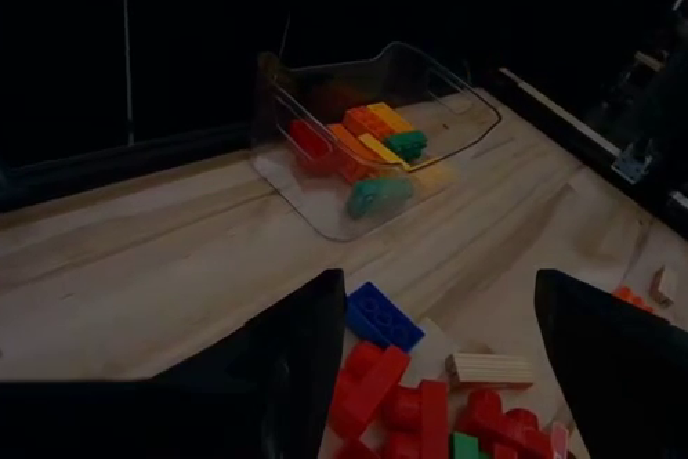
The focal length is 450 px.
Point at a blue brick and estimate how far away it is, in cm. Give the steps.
Location: (377, 321)
Edges: (365, 339), (395, 307)
Span in pixels = √((395 - 365)² + (339 - 307)²) = 44 px
Actual span ≈ 3.6 cm
Depth = focal length × actual span / span in pixels = 450 × 3.6 / 44 = 36.8 cm
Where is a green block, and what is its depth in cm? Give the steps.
Location: (380, 194)
Edges: (347, 203), (411, 184)
Span in pixels = √((411 - 347)² + (203 - 184)²) = 67 px
Actual span ≈ 6.8 cm
Depth = focal length × actual span / span in pixels = 450 × 6.8 / 67 = 45.7 cm
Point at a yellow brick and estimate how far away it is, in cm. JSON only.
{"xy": [380, 108], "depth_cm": 59.9}
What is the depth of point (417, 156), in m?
0.584
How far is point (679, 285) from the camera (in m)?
0.638
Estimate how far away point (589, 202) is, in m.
0.717
